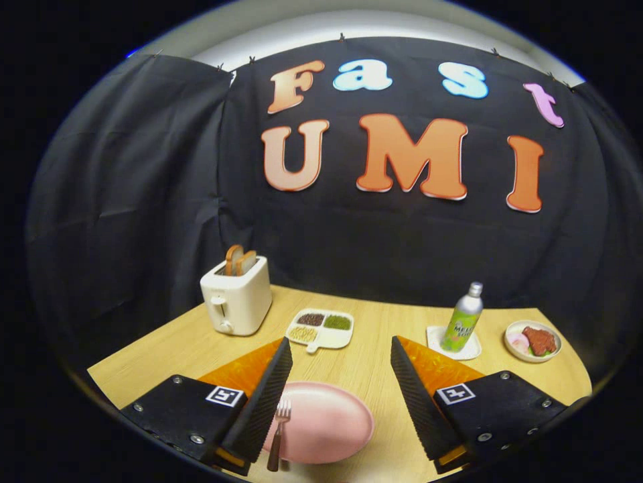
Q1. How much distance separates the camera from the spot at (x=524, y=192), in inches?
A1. 18 in

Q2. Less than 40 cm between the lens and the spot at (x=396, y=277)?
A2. no

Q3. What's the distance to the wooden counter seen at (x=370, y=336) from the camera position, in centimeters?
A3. 50 cm

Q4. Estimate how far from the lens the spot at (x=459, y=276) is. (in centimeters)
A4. 63 cm

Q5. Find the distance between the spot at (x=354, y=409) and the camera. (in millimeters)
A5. 251 mm

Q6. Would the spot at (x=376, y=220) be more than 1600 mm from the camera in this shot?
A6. no

